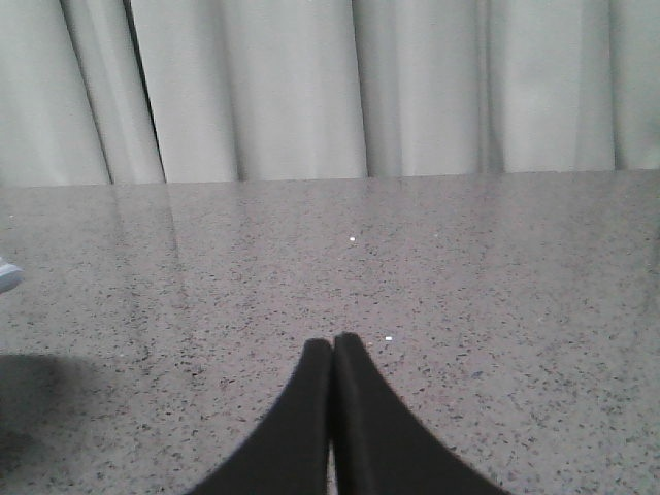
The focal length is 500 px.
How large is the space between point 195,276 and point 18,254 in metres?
0.186

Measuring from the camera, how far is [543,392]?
24.6cm

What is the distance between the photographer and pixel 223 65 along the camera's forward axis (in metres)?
0.608

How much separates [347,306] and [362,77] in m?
0.354

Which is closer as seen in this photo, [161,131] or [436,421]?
[436,421]

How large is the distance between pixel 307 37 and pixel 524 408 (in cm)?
47.5

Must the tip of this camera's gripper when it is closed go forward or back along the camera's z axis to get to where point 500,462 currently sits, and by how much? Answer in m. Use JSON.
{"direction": "forward", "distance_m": 0.091}

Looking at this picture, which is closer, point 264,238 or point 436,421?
point 436,421

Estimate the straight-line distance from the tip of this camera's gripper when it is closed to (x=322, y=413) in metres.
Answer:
0.036

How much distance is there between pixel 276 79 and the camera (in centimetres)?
61.2

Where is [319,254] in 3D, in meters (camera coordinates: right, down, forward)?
(-0.012, 0.014, 0.414)

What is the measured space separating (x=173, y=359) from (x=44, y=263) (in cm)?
21.2

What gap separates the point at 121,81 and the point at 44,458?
1.613ft

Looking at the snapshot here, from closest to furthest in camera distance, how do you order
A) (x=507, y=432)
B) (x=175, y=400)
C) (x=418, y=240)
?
(x=507, y=432)
(x=175, y=400)
(x=418, y=240)

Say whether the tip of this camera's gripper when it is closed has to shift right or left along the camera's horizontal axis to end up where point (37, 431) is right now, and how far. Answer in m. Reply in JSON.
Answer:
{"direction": "left", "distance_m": 0.141}

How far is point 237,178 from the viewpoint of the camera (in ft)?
2.141

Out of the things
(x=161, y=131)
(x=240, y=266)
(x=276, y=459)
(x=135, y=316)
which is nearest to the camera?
(x=276, y=459)

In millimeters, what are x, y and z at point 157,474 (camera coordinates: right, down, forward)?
(-74, 99, 213)

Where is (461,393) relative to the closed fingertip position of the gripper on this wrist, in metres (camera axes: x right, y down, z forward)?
(0.062, 0.045, 0.132)

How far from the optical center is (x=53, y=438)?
0.773 feet

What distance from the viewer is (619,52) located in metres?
0.544

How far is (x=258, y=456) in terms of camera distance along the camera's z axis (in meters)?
0.070

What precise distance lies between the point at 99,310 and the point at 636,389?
32.3 cm

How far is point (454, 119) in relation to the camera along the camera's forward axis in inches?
23.16

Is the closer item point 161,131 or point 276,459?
point 276,459

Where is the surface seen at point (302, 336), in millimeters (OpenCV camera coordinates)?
(-19, 60, 302)

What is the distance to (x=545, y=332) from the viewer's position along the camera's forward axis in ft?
0.961
